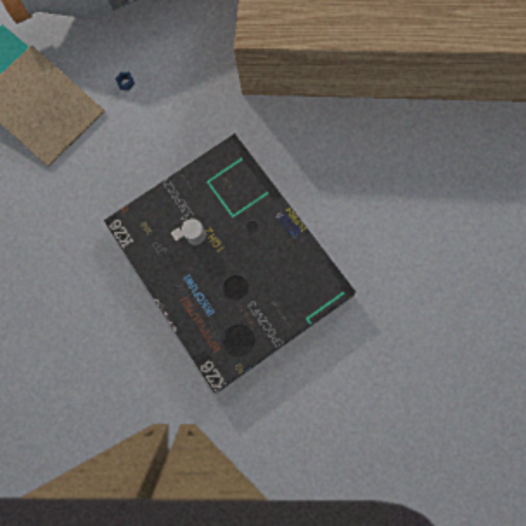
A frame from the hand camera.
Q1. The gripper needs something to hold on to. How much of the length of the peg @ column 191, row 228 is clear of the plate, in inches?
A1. 0.6 inches.

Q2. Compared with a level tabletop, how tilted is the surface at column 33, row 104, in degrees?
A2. 11 deg.

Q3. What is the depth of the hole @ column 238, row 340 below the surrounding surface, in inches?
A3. 0.3 inches.

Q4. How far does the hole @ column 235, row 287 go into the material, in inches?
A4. 0.3 inches.

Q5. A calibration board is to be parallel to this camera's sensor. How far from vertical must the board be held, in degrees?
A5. 76 deg.

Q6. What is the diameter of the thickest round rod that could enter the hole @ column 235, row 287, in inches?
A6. 0.7 inches.

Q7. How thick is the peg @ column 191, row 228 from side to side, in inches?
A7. 0.6 inches.

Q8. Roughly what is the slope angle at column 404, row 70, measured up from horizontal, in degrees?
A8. 90 deg.

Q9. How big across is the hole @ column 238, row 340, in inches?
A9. 0.9 inches.

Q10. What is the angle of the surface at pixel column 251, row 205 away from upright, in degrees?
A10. 90 deg.

